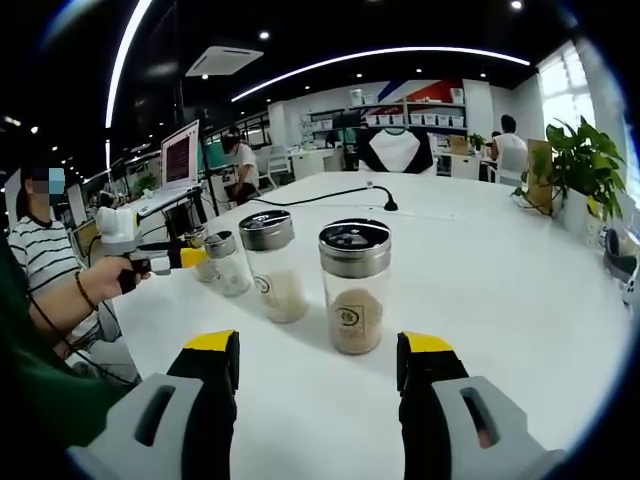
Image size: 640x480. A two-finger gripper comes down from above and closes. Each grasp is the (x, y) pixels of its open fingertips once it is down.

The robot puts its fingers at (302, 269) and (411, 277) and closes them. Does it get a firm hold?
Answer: Yes

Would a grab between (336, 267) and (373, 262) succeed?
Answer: No

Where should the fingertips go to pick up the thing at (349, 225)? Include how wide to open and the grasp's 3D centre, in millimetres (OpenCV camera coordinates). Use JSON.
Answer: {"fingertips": [[309, 267], [402, 263]], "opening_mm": 74, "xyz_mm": [30, 21, 163]}

